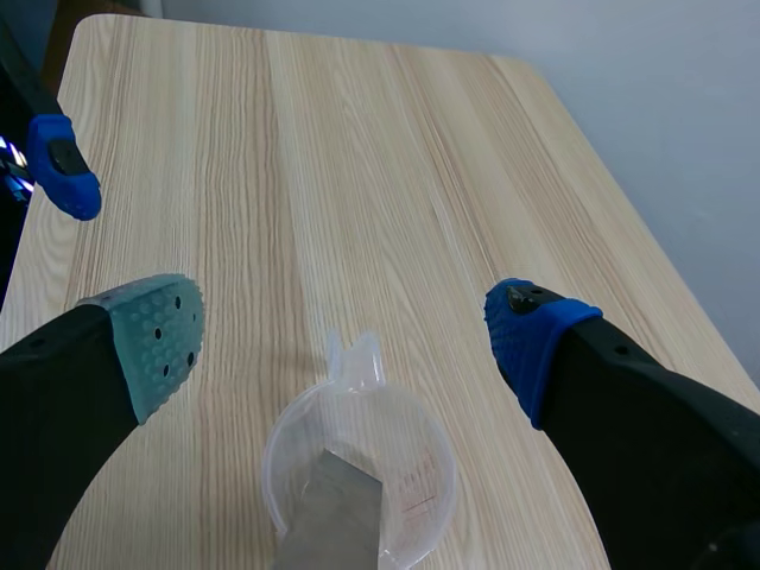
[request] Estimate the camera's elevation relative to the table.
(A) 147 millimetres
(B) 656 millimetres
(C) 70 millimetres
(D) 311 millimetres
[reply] (D)
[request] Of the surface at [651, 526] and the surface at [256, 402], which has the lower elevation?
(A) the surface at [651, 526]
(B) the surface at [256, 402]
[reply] (B)
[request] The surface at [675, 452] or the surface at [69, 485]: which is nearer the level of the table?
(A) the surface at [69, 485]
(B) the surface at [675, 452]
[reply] (A)
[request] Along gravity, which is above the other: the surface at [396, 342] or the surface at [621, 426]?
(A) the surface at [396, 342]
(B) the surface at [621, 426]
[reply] (B)
